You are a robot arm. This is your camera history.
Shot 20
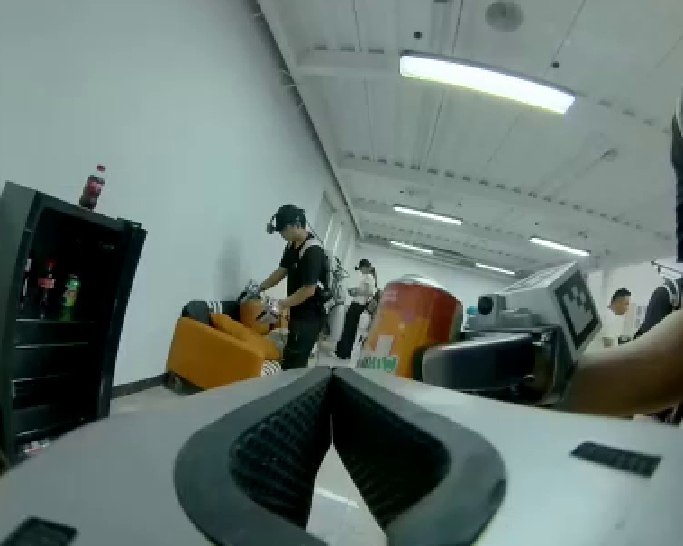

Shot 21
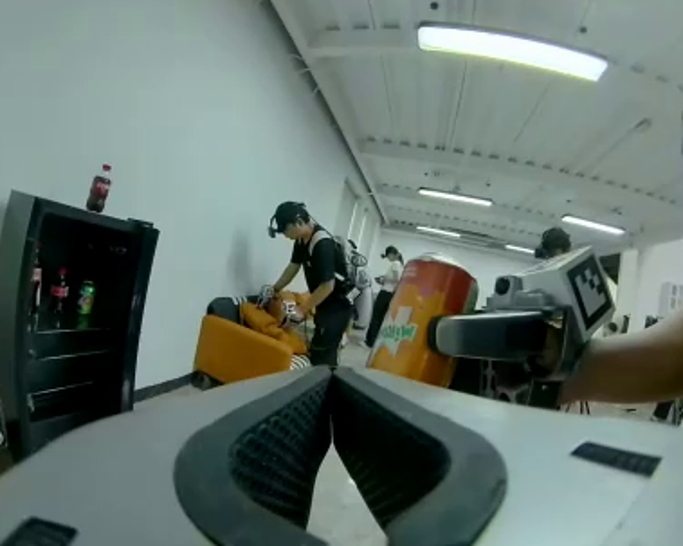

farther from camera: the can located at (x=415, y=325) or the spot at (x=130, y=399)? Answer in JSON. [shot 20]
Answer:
{"answer": "spot at (x=130, y=399)"}
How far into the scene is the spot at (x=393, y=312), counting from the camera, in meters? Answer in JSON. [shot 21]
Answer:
{"answer_m": 0.21}
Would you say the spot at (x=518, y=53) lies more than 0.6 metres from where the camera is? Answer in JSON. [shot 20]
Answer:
{"answer": true}
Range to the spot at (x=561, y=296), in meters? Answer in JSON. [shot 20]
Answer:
{"answer_m": 0.19}
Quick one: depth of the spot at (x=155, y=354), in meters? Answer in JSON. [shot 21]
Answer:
{"answer_m": 1.38}
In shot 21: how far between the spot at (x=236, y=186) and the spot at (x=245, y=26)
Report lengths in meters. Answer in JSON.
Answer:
{"answer_m": 1.08}
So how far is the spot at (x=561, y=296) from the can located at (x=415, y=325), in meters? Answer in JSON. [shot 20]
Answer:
{"answer_m": 0.13}
